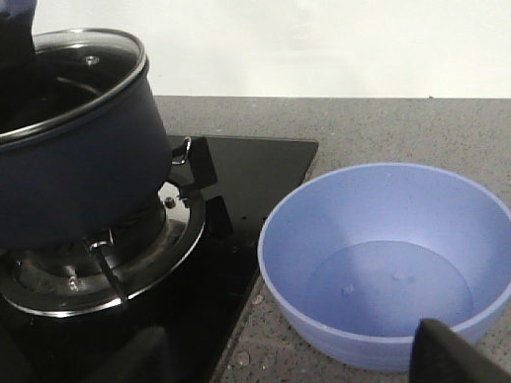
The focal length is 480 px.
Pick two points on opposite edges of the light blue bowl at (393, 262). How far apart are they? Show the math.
Physical size ≈ 14.3 cm
Edges: (279, 307), (510, 212)
Size in the image = √((510 − 279)² + (307 − 212)²) = 250 px
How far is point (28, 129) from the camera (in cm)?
26.7
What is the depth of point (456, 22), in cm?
48.6
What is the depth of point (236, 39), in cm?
56.1
